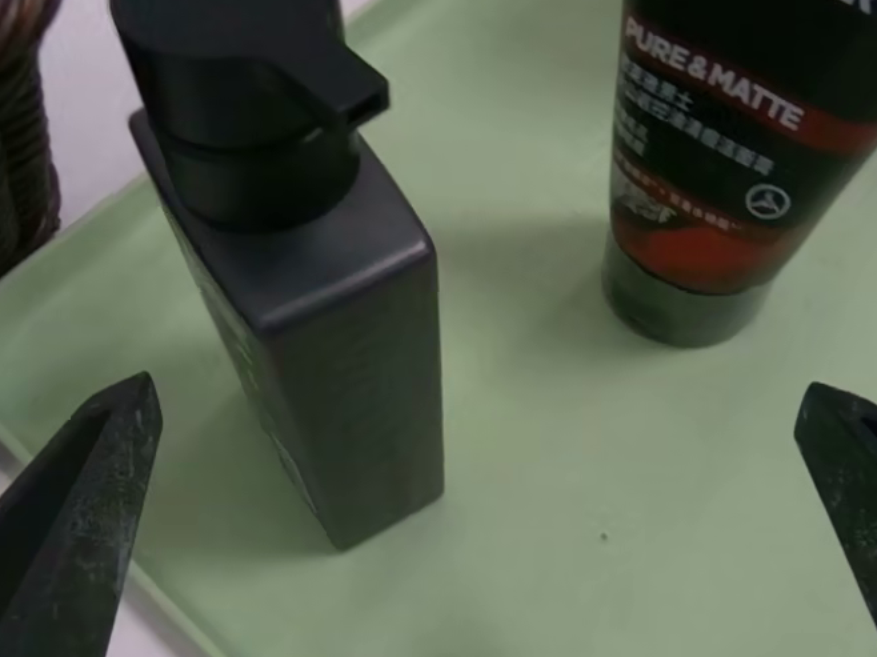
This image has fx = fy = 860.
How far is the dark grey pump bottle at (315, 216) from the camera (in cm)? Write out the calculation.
Actual span ≈ 3.5 cm
Edges: (192, 270), (394, 183)
Span in the image = sqrt((394 - 192)^2 + (270 - 183)^2) = 220 px
Distance = focal length * actual span / span in the image = 860 * 3.5 / 220 = 13.7 cm
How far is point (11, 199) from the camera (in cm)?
24.0
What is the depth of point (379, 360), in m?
0.15
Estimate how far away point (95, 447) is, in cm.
10.5
